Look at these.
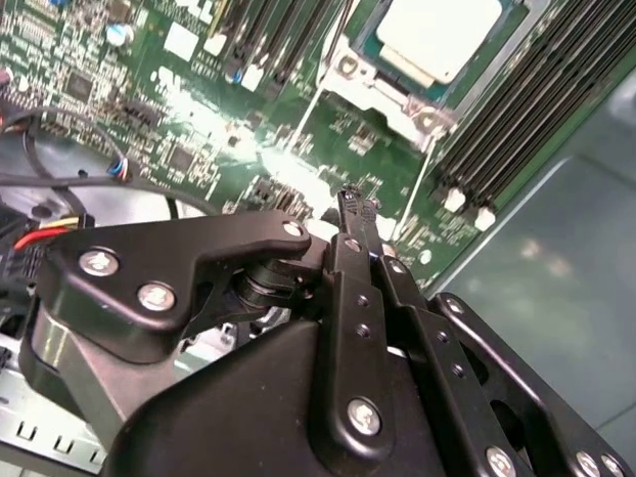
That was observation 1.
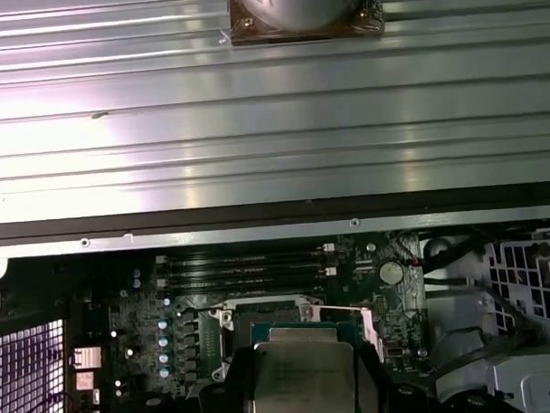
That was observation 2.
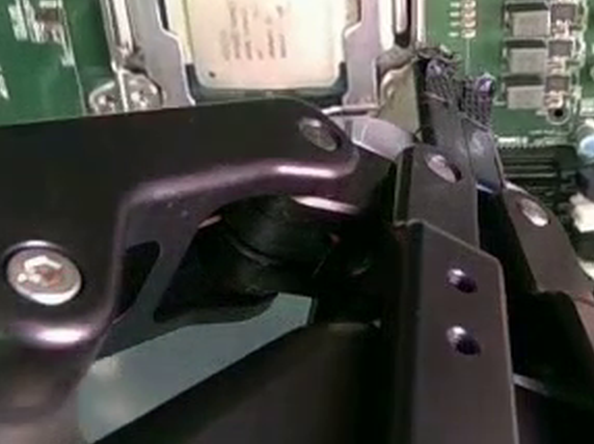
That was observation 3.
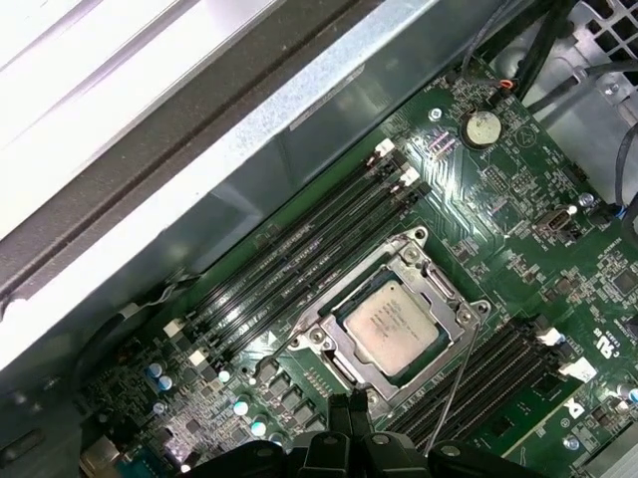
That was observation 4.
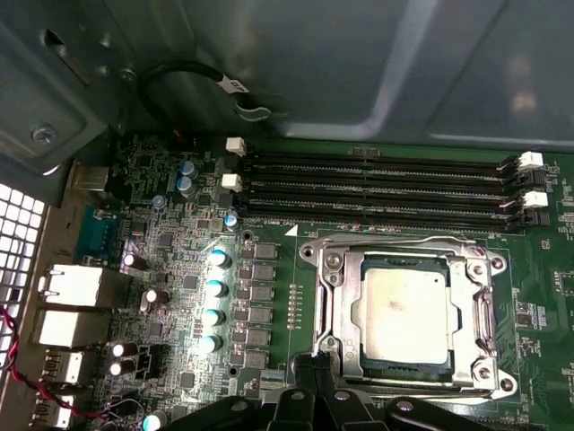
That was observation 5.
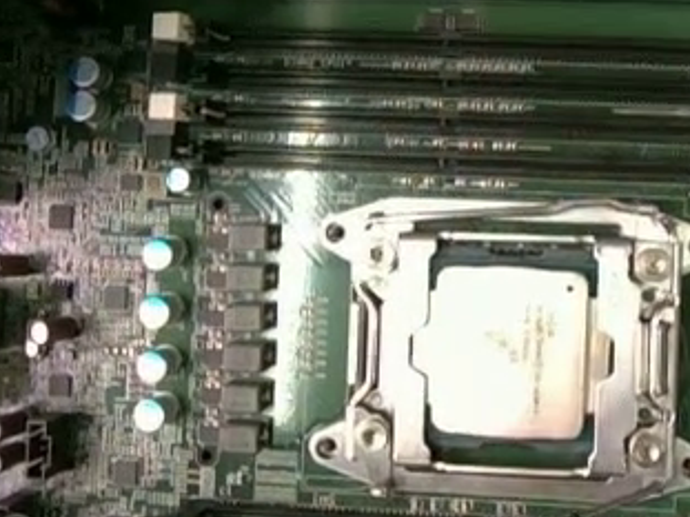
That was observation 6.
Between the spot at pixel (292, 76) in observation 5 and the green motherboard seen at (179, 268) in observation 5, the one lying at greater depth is the green motherboard seen at (179, 268) in observation 5.
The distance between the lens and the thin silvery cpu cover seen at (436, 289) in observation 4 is 0.219 m.
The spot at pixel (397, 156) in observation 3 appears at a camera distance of 0.126 m.
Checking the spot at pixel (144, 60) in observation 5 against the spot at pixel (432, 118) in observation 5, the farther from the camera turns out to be the spot at pixel (432, 118) in observation 5.
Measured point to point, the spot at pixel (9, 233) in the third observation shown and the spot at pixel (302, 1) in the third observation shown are 0.141 m apart.
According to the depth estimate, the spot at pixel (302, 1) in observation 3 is 0.204 m from the camera.
